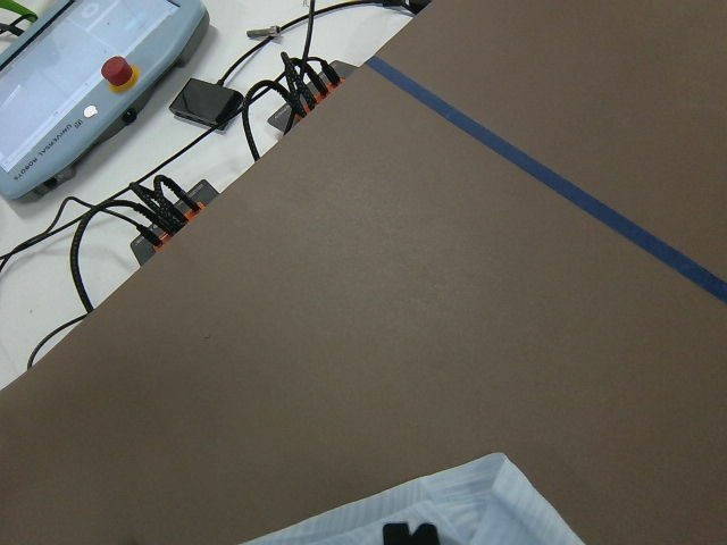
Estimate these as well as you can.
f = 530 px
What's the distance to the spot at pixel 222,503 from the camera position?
The spot at pixel 222,503 sits about 11.2 in away.
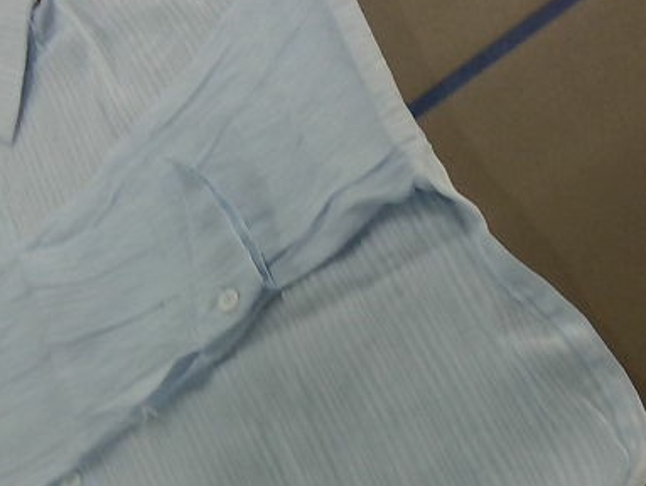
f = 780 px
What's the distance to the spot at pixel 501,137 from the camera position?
The spot at pixel 501,137 sits about 14.6 in away.
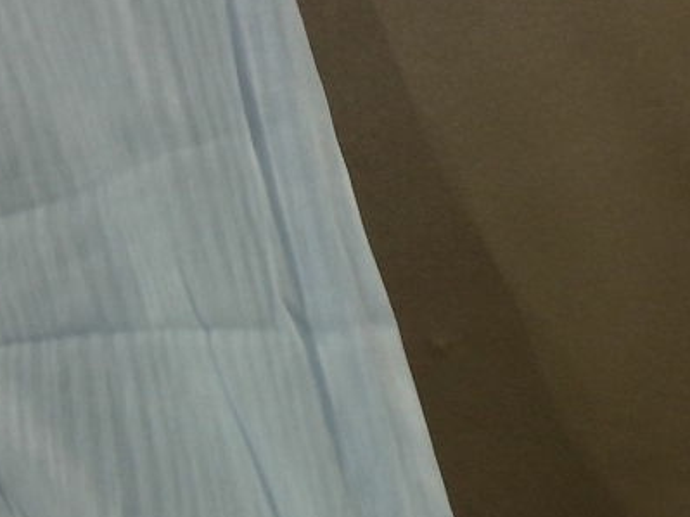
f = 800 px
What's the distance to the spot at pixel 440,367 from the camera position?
The spot at pixel 440,367 sits about 7.3 in away.
